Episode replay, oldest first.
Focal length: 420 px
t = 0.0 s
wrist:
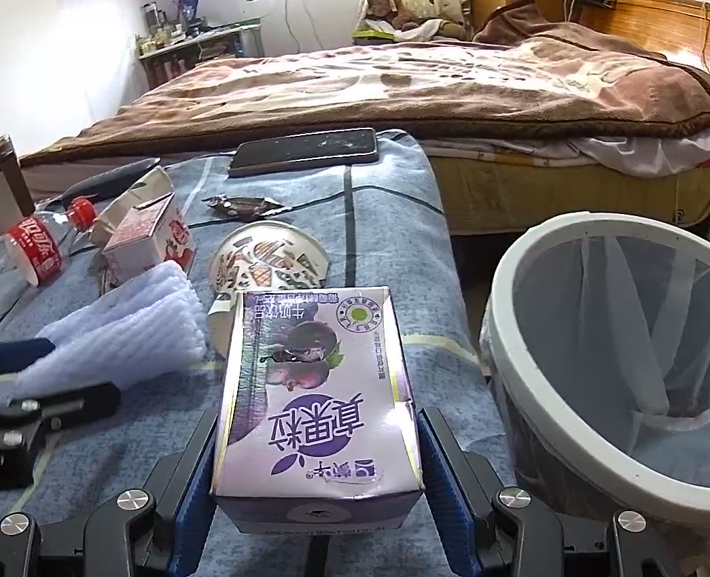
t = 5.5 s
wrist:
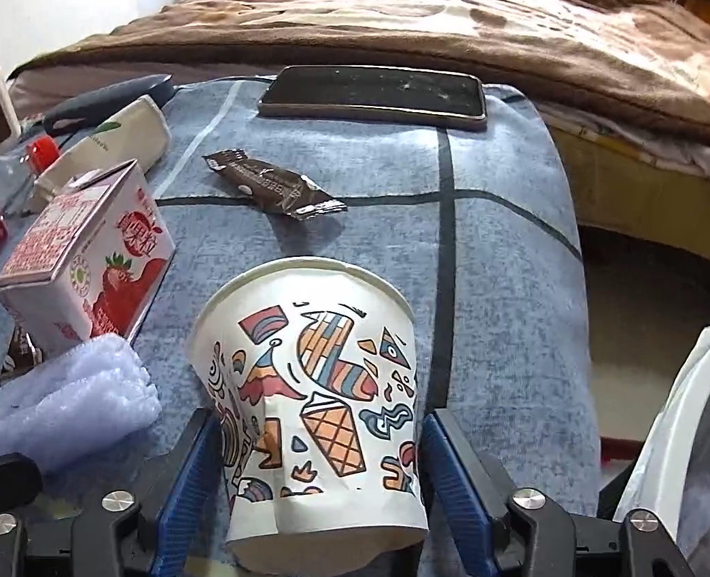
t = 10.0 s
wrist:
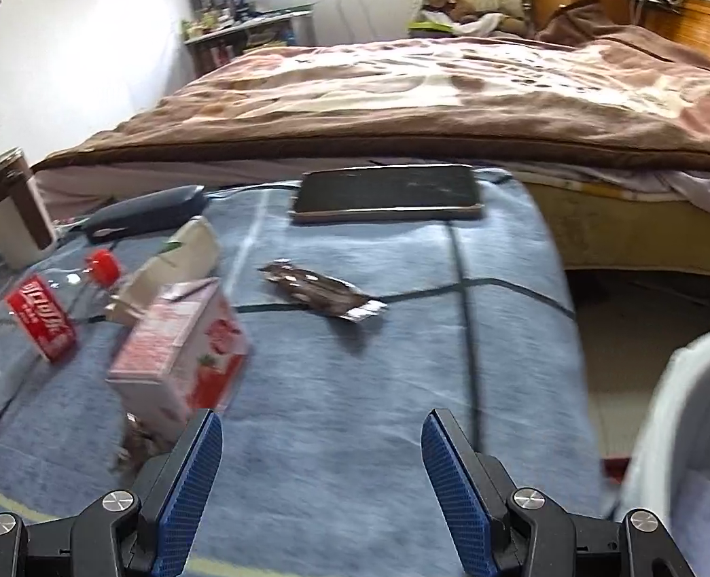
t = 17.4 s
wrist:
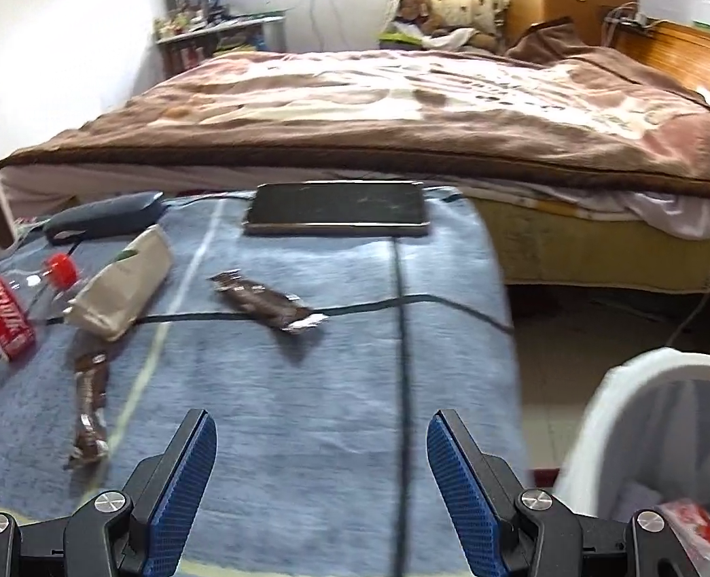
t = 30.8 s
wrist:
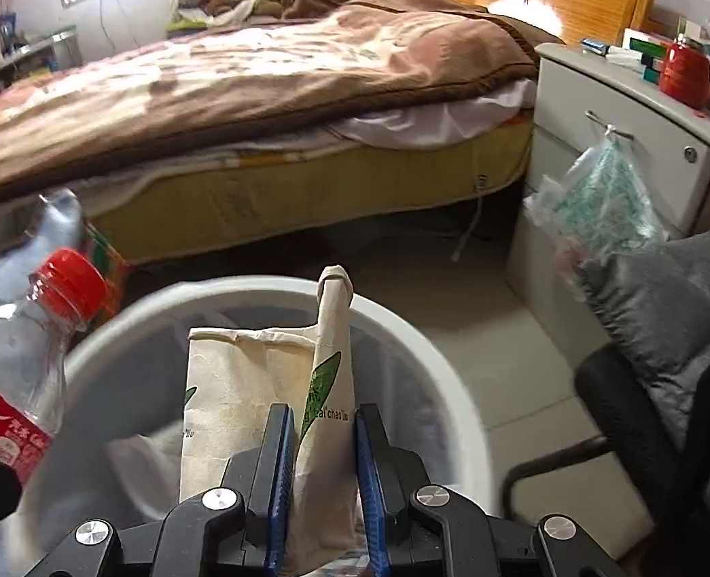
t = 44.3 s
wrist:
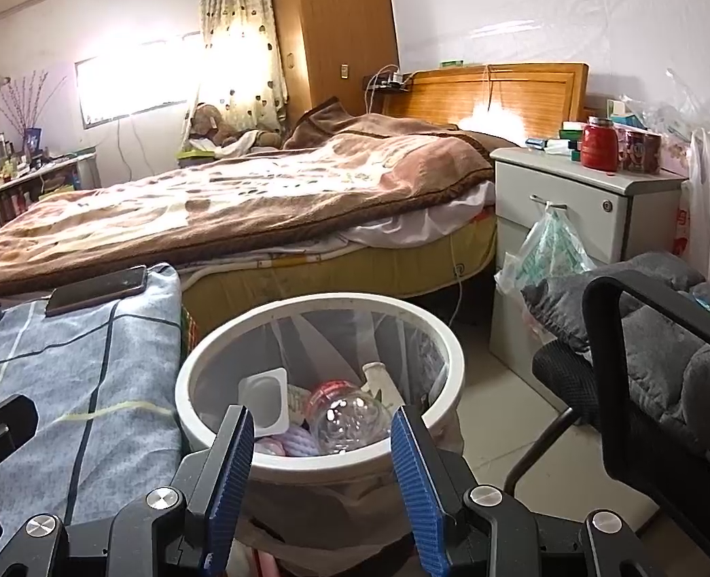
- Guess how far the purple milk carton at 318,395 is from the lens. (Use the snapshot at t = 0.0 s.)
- 106 mm.
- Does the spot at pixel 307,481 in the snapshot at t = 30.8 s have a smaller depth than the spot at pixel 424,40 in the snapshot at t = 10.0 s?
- Yes.
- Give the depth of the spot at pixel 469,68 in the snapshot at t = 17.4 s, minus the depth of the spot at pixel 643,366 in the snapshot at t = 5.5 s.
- 703 mm.
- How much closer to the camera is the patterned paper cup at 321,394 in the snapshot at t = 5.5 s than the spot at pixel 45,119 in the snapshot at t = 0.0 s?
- 1316 mm.
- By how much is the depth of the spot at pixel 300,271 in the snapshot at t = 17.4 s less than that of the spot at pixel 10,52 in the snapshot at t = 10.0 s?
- 682 mm.
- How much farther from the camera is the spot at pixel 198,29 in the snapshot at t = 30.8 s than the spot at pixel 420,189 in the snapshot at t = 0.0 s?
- 1590 mm.
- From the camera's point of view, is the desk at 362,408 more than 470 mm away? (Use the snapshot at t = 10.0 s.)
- No.
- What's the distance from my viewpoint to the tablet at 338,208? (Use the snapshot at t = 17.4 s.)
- 357 mm.
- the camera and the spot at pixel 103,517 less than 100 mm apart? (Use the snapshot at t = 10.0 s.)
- Yes.
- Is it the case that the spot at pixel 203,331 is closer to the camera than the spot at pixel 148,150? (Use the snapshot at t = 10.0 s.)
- Yes.
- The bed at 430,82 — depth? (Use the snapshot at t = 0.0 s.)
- 958 mm.
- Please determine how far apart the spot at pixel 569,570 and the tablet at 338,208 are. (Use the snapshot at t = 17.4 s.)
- 329 mm.
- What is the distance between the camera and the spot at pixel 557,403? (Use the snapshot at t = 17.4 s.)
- 777 mm.
